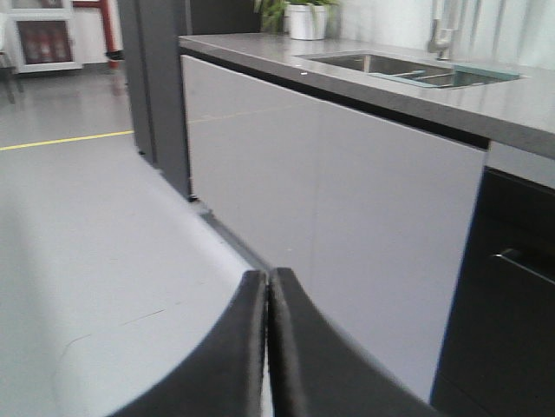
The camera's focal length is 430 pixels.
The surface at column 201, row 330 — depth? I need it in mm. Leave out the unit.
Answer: 1409
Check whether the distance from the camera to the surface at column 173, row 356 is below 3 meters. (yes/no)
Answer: Yes.
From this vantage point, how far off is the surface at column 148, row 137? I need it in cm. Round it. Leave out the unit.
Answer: 257
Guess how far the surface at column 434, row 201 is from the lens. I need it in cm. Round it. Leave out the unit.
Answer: 90
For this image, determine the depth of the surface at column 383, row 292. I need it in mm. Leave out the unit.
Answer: 1103
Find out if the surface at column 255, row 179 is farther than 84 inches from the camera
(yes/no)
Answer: No.
